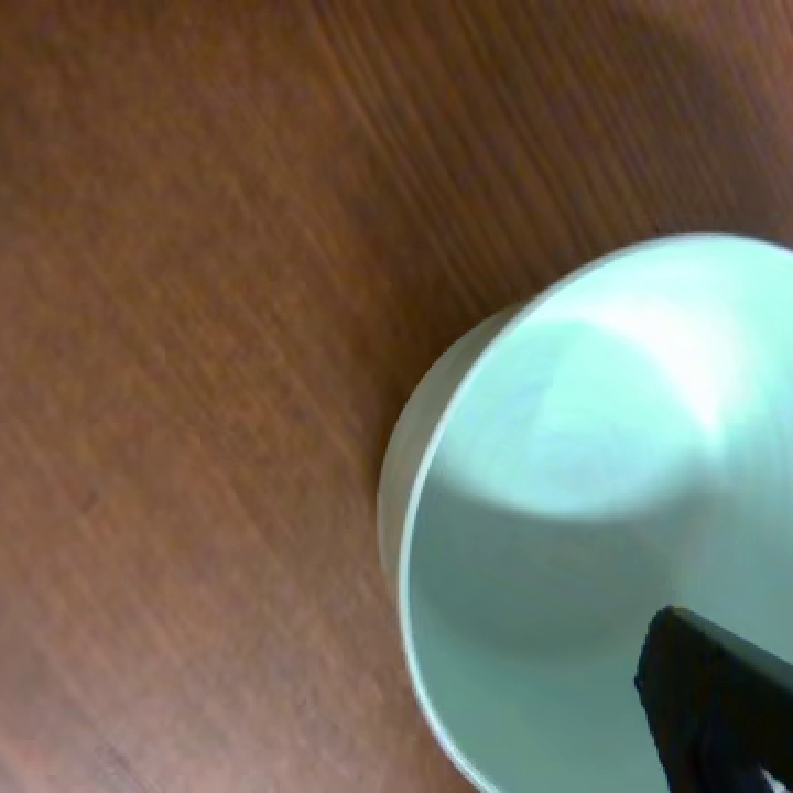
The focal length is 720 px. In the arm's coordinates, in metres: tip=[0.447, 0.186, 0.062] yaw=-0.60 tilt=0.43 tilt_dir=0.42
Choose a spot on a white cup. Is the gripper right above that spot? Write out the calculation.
White cup: pixel (661, 441)
Where the gripper would land: (233, 515)
Error right in the image: about 0.112 m
Error up in the image: about 0.014 m
Image right, in the arm's axes = (cos(yaw), sin(yaw)) = (cos(-0.60), sin(-0.60)) = (0.825, -0.565)
Image up, in the arm's axes = (-sin(yaw), cos(yaw)) = (0.565, 0.825)
Move = error right * image right + error up * image up = 0.112 * (0.825, -0.565) + 0.014 * (0.565, 0.825) = (0.100, -0.052) m
Target = tip + move = (0.447, 0.186) + (0.100, -0.052) = (0.547, 0.134) m
Distance to move = sqrt(0.100^2 + (-0.052)^2) = 0.113 m
Lined up (within 0.02 m)? 0.113 >= 0.02, so no
